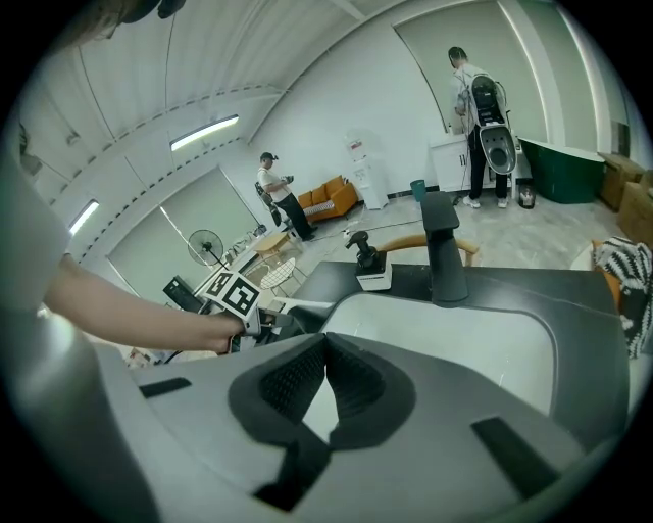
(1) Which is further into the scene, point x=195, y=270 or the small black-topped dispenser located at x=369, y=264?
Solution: Point x=195, y=270 is the more distant one.
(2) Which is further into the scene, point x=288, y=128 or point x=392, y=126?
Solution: Point x=288, y=128 is the more distant one.
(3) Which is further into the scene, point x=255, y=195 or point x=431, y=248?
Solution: Point x=255, y=195 is the more distant one.
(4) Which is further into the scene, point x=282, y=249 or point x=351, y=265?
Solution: Point x=282, y=249 is the more distant one.
